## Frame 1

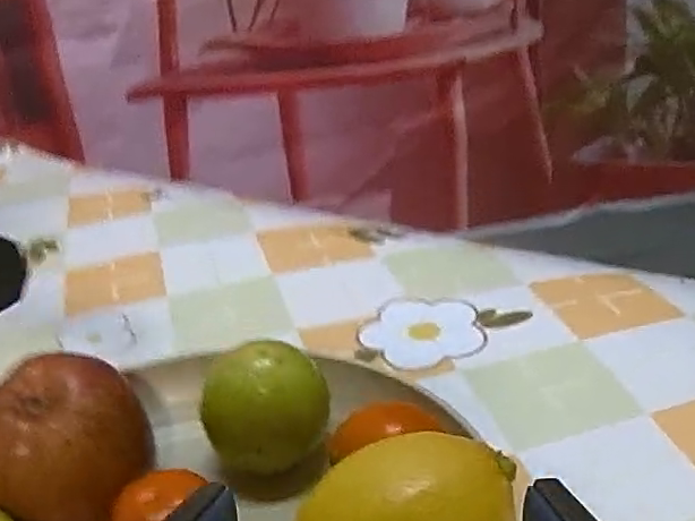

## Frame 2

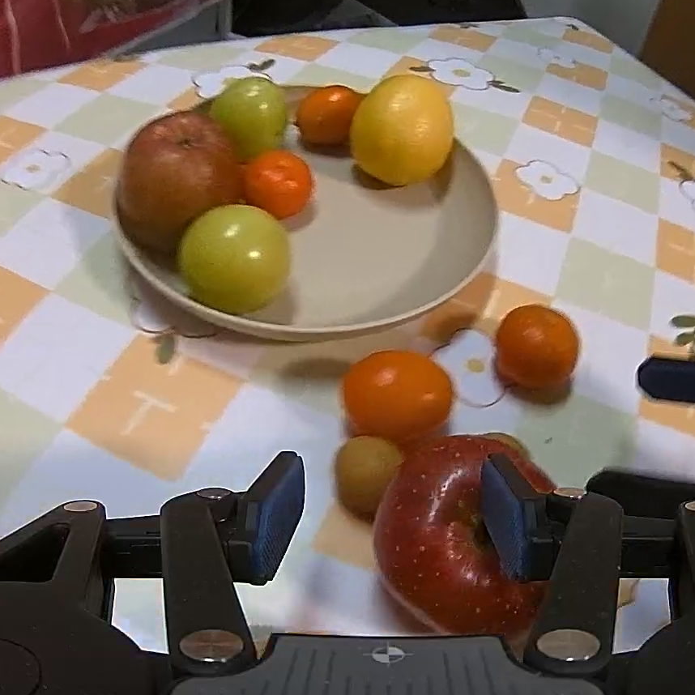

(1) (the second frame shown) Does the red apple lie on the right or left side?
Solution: Left.
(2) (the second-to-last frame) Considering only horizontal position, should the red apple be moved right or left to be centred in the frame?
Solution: Right.
